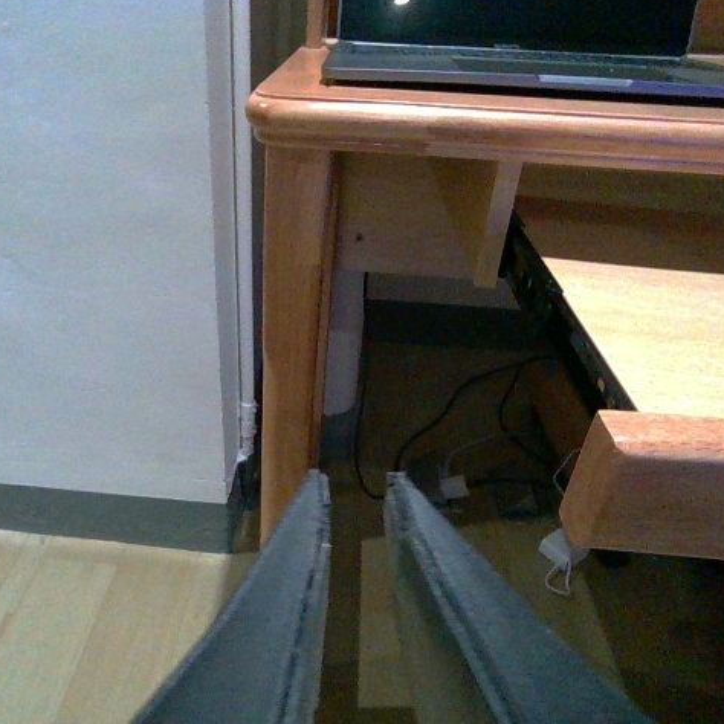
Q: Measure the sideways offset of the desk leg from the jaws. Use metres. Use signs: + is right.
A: -0.009
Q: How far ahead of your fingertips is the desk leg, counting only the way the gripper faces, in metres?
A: 0.287
